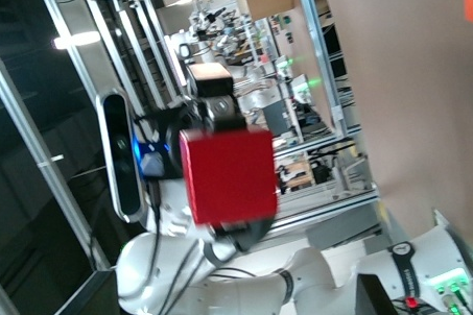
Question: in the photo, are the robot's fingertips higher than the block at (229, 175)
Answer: no

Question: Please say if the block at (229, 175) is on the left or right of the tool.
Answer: left

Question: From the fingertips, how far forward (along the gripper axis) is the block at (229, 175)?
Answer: 7.5 cm

